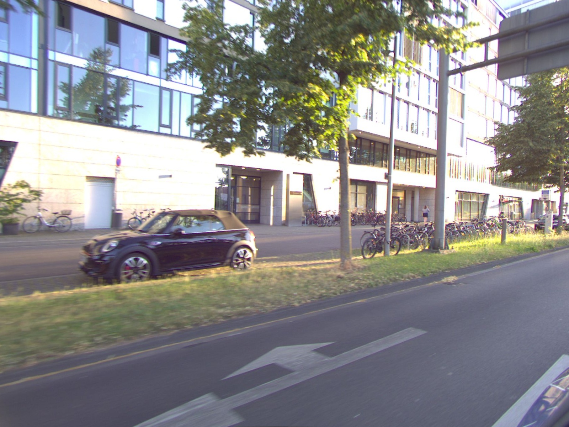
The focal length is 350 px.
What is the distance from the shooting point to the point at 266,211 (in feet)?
83.2

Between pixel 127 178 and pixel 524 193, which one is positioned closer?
pixel 127 178

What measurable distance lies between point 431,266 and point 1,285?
30.0 ft

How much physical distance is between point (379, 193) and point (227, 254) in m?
25.8

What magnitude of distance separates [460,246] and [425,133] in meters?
21.1

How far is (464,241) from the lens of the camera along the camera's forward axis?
14.9m

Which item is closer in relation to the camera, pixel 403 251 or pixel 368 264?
pixel 368 264

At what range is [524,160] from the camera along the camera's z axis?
22832 millimetres

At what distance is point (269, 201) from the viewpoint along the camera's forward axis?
2514 centimetres

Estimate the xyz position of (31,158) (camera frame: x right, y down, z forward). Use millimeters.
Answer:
(-10789, -2260, 14832)

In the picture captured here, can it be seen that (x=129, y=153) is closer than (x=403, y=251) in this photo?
No

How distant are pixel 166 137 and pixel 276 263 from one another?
12028 mm

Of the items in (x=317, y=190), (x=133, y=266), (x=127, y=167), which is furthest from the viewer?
(x=317, y=190)

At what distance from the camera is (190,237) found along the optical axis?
296 inches

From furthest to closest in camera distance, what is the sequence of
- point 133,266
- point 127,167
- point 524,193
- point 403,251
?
point 524,193 → point 127,167 → point 403,251 → point 133,266

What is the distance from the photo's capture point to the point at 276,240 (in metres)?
15.7

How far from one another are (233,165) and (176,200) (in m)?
4.60

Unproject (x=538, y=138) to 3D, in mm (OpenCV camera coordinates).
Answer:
(14846, -4200, 20860)

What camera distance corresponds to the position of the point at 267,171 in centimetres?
2531

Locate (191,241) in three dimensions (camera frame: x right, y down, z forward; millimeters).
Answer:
(-1978, 576, 7432)

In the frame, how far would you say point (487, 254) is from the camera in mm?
10978

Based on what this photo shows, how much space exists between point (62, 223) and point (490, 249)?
1719 cm

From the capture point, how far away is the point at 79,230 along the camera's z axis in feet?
52.8
